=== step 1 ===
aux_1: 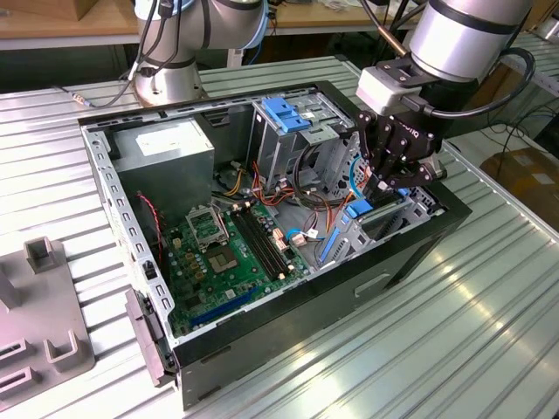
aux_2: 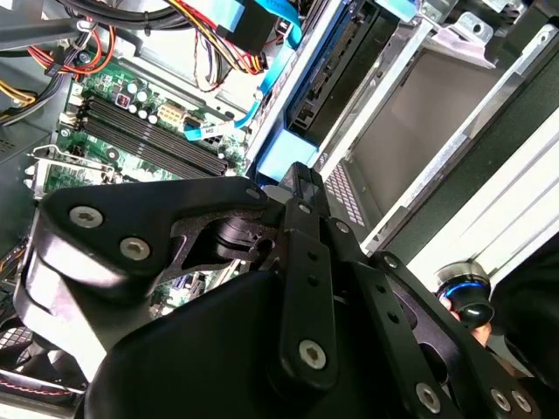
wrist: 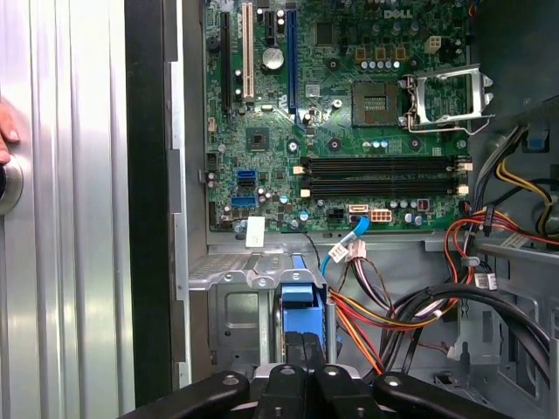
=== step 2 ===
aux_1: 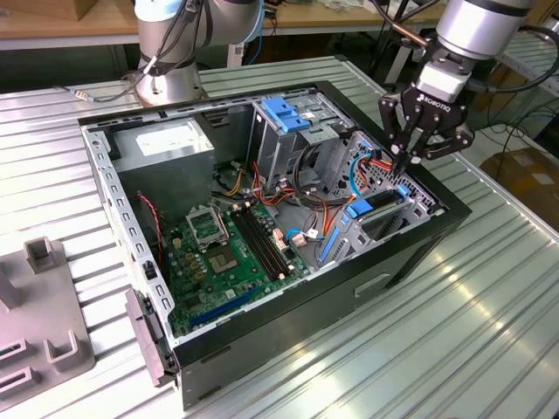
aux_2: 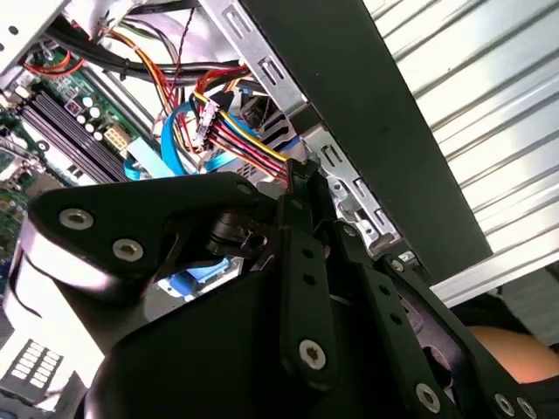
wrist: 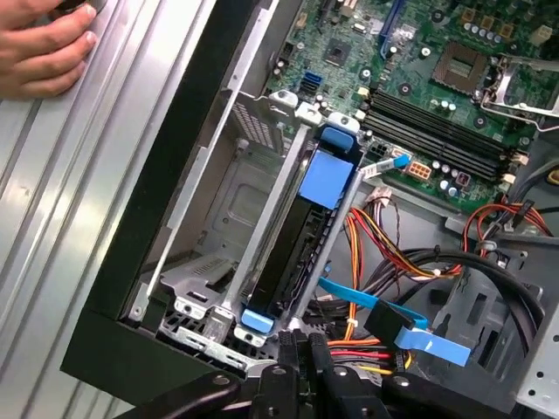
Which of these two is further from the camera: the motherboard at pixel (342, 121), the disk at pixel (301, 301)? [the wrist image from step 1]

motherboard

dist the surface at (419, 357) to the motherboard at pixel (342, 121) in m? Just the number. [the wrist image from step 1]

0.244

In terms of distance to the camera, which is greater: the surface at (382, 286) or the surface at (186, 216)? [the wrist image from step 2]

surface at (382, 286)

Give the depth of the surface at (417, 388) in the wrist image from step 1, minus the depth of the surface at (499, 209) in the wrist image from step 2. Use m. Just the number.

-0.199

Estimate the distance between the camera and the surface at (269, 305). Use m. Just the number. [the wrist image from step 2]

0.186

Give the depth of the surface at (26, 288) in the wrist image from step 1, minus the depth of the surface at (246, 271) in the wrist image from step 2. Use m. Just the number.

0.160

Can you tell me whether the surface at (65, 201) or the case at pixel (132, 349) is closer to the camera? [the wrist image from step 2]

case at pixel (132, 349)

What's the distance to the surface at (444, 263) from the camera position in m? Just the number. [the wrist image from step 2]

0.306

